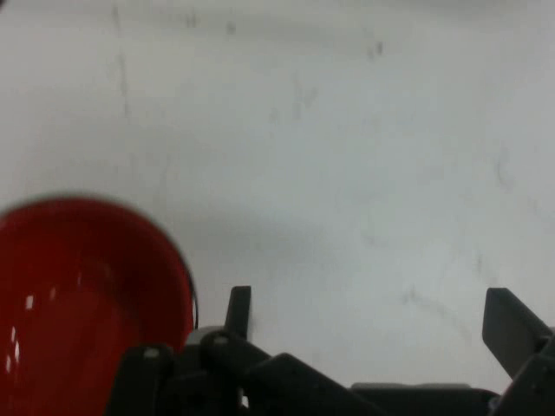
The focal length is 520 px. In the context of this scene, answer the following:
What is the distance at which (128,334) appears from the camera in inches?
12.84

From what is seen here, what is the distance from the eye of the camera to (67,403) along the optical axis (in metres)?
0.31

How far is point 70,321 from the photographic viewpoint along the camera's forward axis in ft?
1.07

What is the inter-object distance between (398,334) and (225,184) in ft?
0.53

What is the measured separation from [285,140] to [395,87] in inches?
4.10

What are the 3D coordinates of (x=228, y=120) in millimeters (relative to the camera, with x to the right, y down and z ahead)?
(-38, -67, 403)

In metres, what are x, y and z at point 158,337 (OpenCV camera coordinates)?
(-0.071, 0.078, 0.313)

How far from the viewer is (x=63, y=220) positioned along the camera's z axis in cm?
31.6

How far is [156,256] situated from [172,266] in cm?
1.5

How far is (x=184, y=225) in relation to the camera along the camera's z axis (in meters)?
0.37

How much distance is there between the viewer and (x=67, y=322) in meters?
0.33

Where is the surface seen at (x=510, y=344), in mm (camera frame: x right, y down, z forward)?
(67, 40, 154)

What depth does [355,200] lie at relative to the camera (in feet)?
1.27

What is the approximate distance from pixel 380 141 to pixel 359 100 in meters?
0.04

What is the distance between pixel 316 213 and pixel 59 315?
183mm

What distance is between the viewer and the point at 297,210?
0.38 meters

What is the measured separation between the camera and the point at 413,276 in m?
0.37
